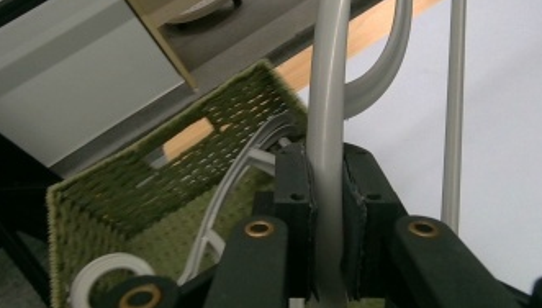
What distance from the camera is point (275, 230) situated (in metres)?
0.073

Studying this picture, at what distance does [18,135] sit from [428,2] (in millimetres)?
1401

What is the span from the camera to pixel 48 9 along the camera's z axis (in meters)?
1.131

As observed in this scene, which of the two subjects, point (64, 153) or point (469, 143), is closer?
point (469, 143)

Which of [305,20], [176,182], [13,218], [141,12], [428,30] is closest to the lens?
[176,182]

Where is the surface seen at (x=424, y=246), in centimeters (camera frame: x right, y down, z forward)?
(2.9, 1.8, 6.6)

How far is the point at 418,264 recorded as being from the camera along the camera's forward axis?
2.43 inches

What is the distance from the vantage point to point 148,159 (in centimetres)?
38.5

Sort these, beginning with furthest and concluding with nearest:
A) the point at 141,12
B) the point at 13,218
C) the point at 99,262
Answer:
the point at 141,12, the point at 13,218, the point at 99,262

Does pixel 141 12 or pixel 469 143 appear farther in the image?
pixel 141 12

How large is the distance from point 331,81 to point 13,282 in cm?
148.9

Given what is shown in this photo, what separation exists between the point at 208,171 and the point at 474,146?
0.291 m

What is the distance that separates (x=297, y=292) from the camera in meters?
0.081

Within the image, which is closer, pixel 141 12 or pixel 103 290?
pixel 103 290

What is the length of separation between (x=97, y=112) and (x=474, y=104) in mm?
1365

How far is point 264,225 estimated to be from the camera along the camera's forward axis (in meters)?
0.075

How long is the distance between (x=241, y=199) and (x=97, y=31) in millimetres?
1109

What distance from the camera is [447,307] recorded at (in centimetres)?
5.2

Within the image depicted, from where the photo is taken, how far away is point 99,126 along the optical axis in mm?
1441

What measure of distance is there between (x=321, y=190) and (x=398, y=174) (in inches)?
11.84

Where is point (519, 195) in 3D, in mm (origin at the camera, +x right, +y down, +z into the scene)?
(228, 38, 314)

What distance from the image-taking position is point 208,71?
1.617 metres

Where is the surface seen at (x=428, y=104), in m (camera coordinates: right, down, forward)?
(0.183, -0.058, 0.405)
